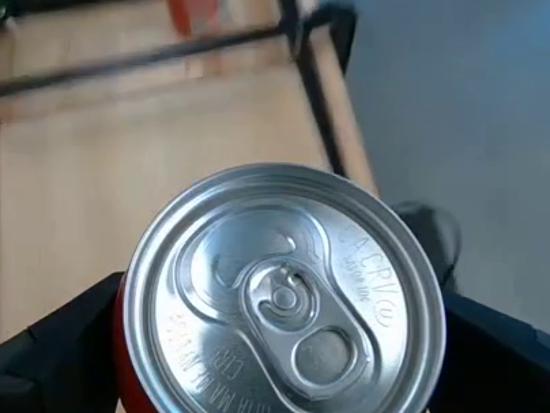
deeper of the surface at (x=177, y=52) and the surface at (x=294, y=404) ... The surface at (x=177, y=52)
